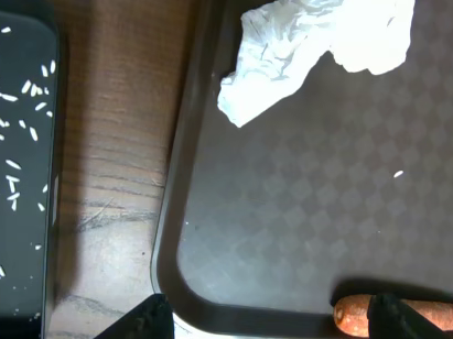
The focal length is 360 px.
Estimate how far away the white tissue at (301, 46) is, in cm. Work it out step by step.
Physical size ≈ 9.7 cm
Edge pixels: (232, 73), (413, 5)
Size in the image = √((413 - 232)² + (73 - 5)²) = 193 px
Distance = focal length · physical size / size in the image = 360 · 9.7 / 193 = 18.1 cm
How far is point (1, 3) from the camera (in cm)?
16.9
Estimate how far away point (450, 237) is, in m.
0.262
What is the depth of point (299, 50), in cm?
18.6
